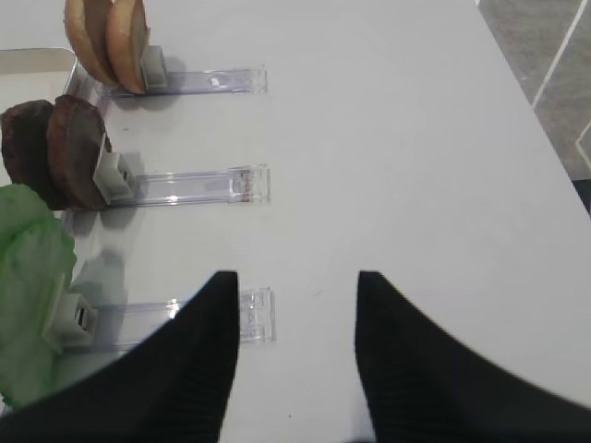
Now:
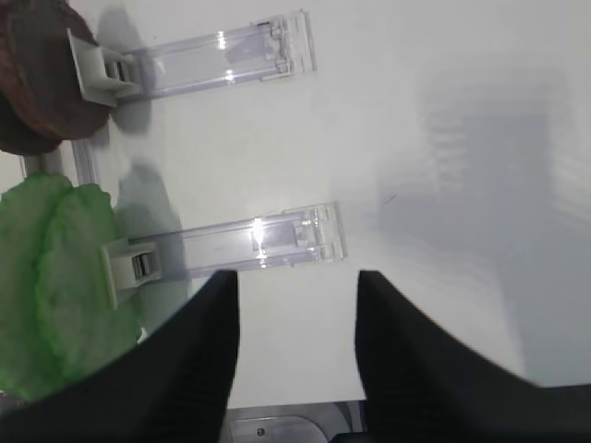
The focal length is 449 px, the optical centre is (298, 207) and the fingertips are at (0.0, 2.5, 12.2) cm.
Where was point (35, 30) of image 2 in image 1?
[81, 130]
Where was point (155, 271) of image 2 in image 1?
[89, 333]
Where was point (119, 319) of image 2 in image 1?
[40, 355]
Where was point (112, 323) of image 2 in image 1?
[32, 351]
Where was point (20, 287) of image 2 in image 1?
out of view
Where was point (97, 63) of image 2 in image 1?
[114, 159]
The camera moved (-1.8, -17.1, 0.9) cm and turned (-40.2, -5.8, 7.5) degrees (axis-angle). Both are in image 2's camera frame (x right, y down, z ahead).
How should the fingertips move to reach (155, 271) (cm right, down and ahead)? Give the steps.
Same point in image 1: (89, 333)
Lens distortion: small
Corrected for the turn = (89, 333) rotated by (40.2, 5.8, -7.5) degrees = (133, 29)
Disparity in y = 29 - 271 = -242 px
Pixels from centre = 29 - 207 = -178 px
Depth = (focal length * move down - pixels from centre * move ahead) / disparity = (449 * (-17.1) - (-178) * 0.9) / (-242) = (-7677.9 - (-160.2)) / (-242) = -7517.7 / (-242) = 31.1 cm
Right of the camera = (x - centre x) * depth / focal length = (155 - 298) * 31.1 / 449 = -9.9 cm
Down from the camera = (y - centre y) * depth / focal length = (271 - 207) * 31.1 / 449 = 4.4 cm
From the fingertips = (right, down, depth) - fingertips = (-9.9, 4.4, 31.1) - (0.0, 2.5, 12.2) = (-9.9, 1.9, 18.9) cm
Between the fingers? no
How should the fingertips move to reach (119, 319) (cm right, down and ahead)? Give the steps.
Same point in image 1: (40, 355)
Lens distortion: small
Corrected for the turn = (40, 355) rotated by (40.2, 5.8, -7.5) degrees = (98, 57)
Disparity in y = 57 - 319 = -262 px
Pixels from centre = 57 - 207 = -150 px
Depth = (focal length * move down - pixels from centre * move ahead) / disparity = (449 * (-17.1) - (-150) * 0.9) / (-262) = (-7677.9 - (-135)) / (-262) = -7542.9 / (-262) = 28.8 cm
Right of the camera ≈ -11.3 cm
Down from the camera ≈ 7.2 cm
From the fingertips = (right, down, depth) - fingertips = (-11.3, 7.2, 28.8) - (0.0, 2.5, 12.2) = (-11.3, 4.7, 16.6) cm
Between the fingers? no
